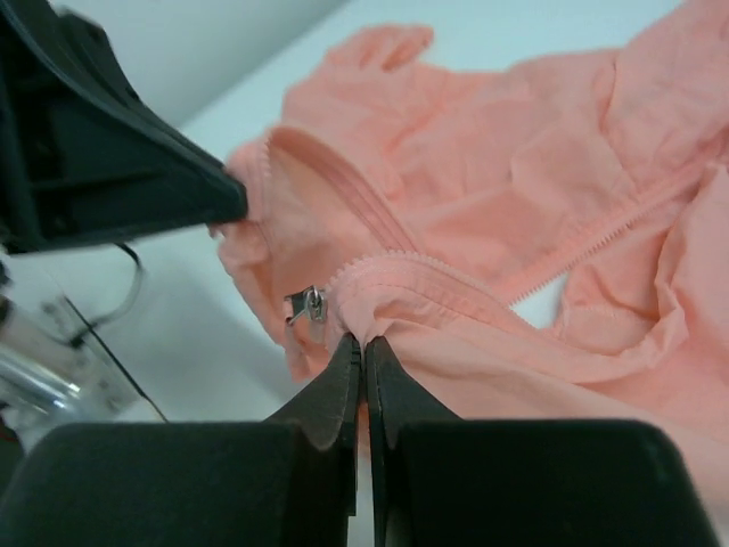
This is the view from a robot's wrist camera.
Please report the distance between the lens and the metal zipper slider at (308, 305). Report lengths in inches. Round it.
It's 7 in away.
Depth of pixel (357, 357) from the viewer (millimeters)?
It's 121 mm away.
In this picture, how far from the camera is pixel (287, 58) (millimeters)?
697 mm, roughly.
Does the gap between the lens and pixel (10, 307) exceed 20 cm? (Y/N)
Y
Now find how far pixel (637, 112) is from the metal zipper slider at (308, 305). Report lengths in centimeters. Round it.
Roughly 31 cm in a straight line.
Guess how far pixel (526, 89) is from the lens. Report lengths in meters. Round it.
0.38 m from the camera.
